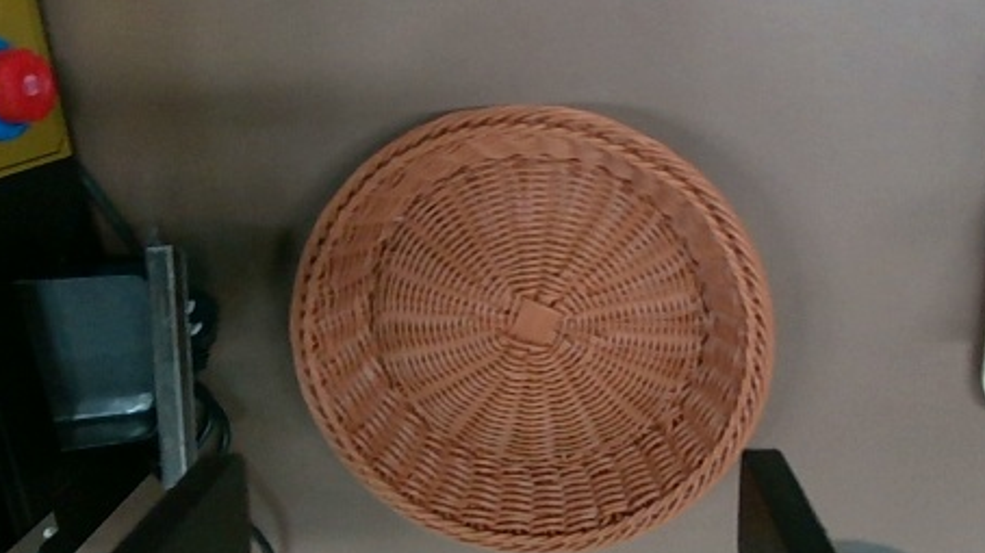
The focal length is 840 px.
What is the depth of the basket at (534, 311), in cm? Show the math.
Actual size ≈ 29.0 cm
Opposite edges: (291, 329), (771, 329)
Size in pixels = 771 - 291 = 480 px
Depth = focal length * actual size / size in pixels = 840 * 29.0 / 480 = 50.8 cm
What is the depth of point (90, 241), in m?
0.554
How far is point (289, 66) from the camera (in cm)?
53.1
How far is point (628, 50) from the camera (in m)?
0.523
